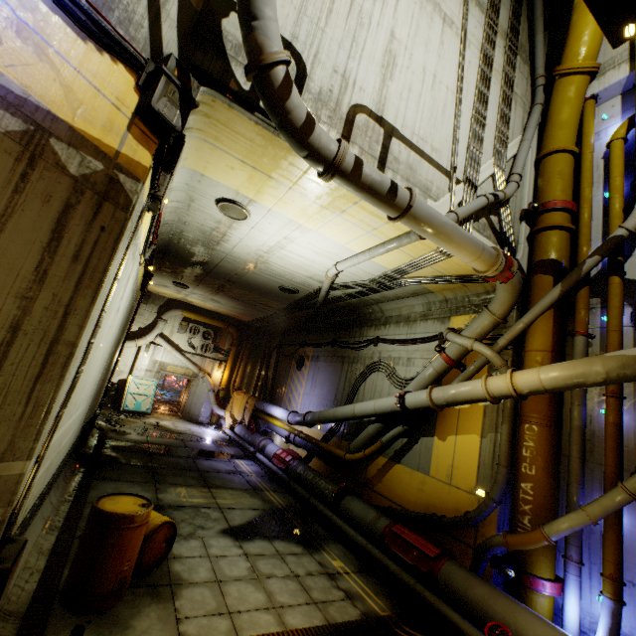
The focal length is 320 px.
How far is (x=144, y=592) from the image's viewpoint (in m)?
4.70

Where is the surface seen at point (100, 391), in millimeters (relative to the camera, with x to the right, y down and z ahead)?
(-7335, 2467, 10742)

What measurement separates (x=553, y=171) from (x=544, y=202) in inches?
33.3

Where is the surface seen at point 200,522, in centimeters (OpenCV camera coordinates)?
(-268, 466, 725)

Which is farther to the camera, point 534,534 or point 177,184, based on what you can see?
point 177,184

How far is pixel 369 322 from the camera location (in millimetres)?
12891

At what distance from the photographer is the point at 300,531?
8.02 metres

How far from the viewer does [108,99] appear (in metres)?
3.53

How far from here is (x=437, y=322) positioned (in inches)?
389

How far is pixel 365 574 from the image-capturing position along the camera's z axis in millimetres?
6660

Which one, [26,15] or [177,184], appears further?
[177,184]

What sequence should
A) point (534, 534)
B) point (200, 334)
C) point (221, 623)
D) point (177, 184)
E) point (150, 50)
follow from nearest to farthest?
point (150, 50), point (221, 623), point (534, 534), point (177, 184), point (200, 334)

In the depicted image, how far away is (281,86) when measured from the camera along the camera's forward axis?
4160 millimetres

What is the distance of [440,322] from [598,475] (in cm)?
496

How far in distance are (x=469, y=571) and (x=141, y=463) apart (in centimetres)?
951

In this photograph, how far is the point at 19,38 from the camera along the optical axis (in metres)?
2.84

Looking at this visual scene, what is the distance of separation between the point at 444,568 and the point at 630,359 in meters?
5.07

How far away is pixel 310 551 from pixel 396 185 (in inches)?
306

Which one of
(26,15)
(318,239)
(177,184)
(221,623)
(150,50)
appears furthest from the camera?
(318,239)

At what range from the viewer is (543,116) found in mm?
8961

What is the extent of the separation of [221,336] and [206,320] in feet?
4.82

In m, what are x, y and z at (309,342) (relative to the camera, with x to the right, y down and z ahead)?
(-0.45, 1.29, 16.81)

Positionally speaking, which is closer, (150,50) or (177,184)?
(150,50)
